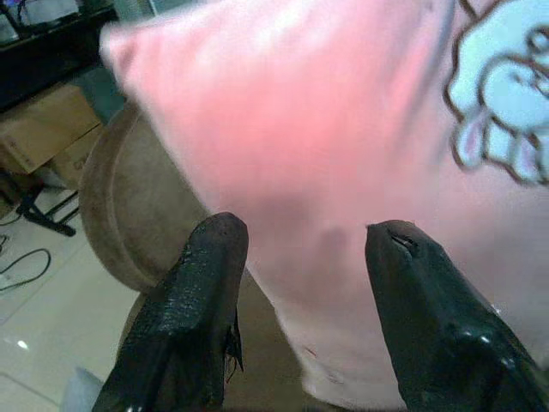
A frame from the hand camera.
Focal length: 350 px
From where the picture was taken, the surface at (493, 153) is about 0.168 m away.
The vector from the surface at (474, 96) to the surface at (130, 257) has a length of 0.558 m.
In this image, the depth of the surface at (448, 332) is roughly 0.060 m.
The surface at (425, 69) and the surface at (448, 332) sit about 0.121 m from each other.
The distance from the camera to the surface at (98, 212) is 0.563 m.
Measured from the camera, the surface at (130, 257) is 0.586 m away.
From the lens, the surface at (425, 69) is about 0.146 m away.
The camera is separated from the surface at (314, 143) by 0.160 m.
